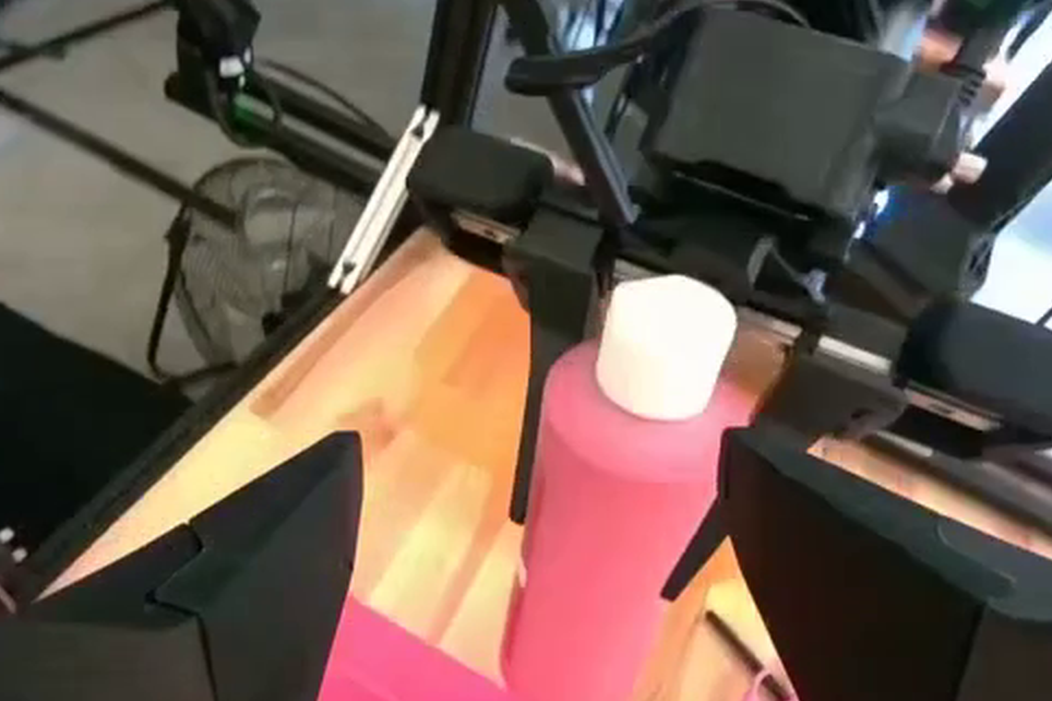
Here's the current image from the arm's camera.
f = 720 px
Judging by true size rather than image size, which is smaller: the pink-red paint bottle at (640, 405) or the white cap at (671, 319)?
the white cap
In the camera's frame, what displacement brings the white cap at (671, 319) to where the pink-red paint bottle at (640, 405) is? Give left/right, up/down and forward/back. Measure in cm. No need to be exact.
left by 1 centimeter; down by 2 centimeters; forward by 0 centimeters
